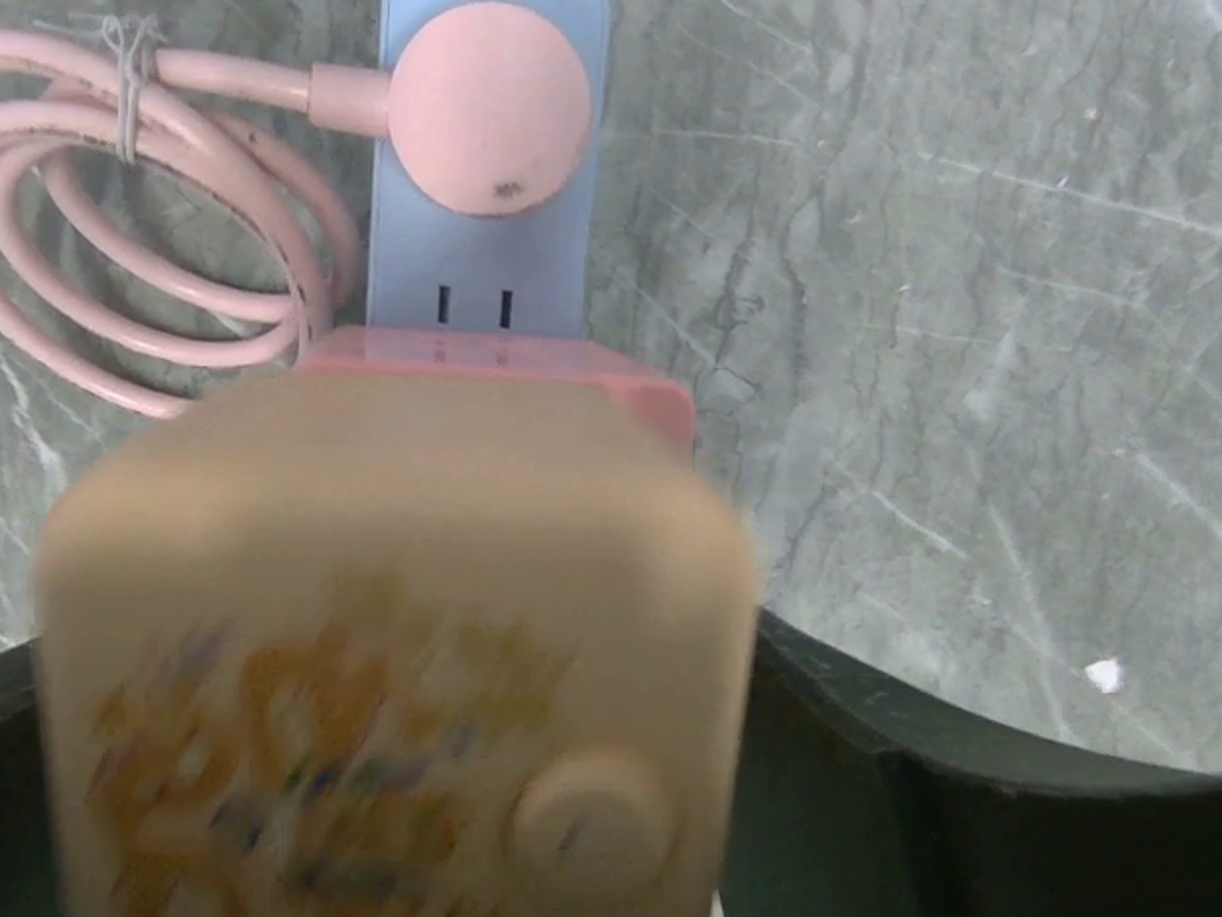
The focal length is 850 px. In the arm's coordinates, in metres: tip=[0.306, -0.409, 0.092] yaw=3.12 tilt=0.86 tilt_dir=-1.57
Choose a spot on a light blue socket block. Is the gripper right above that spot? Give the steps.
Light blue socket block: pixel (514, 254)
Going straight down, the gripper lands at: (451, 577)
Gap right in the image ≈ 0.011 m
Gap up in the image ≈ 0.066 m
Image right, in the arm's axes = (cos(yaw), sin(yaw)) = (cos(3.12), sin(3.12)) = (-1.000, 0.022)
Image up, in the arm's axes = (-sin(yaw), cos(yaw)) = (-0.022, -1.000)
Move = gap right × image right + gap up × image up = 0.011 × (-1.000, 0.022) + 0.066 × (-0.022, -1.000) = (-0.012, -0.066) m
New position = tip + move = (0.306, -0.409) + (-0.012, -0.066) = (0.294, -0.475) m
Distance to move = √((-0.012)² + (-0.066)²) = 0.067 m
Lined up (within 0.02 m)? 0.067 ≥ 0.02, so no
